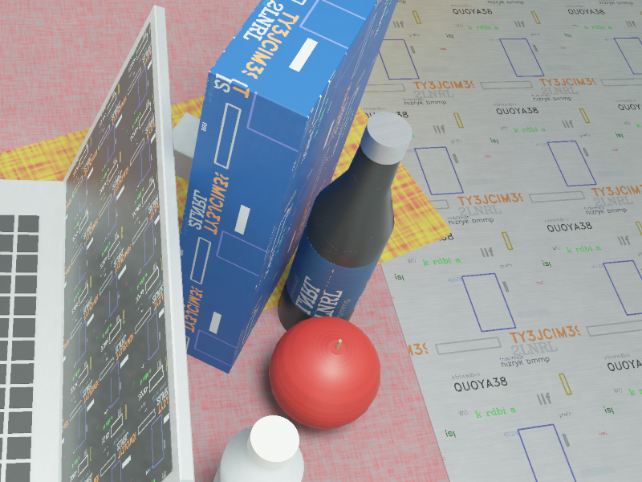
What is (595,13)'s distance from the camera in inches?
103.02

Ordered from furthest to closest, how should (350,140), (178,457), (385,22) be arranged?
(350,140) > (385,22) > (178,457)

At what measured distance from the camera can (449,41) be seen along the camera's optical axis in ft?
7.92

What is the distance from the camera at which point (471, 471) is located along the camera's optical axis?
5.734 ft

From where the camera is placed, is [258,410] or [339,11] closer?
[339,11]

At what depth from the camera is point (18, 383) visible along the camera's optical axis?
689mm

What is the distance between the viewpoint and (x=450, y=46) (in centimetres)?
240.6

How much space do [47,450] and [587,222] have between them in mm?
1706

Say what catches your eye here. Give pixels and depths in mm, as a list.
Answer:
- bottle (263,454): 571 mm

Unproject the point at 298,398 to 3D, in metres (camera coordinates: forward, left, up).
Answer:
(0.685, 0.016, -0.113)

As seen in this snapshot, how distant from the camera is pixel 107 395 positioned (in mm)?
592

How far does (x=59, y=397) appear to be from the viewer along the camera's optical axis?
690mm

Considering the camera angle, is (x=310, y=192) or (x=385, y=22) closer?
(x=385, y=22)

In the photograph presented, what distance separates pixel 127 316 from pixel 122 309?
13 mm

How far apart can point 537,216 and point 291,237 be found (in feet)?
4.92

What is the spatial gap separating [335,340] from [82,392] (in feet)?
0.59

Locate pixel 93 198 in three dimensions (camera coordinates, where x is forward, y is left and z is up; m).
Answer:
(0.704, 0.167, 0.031)

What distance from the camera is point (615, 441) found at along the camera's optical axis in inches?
72.95
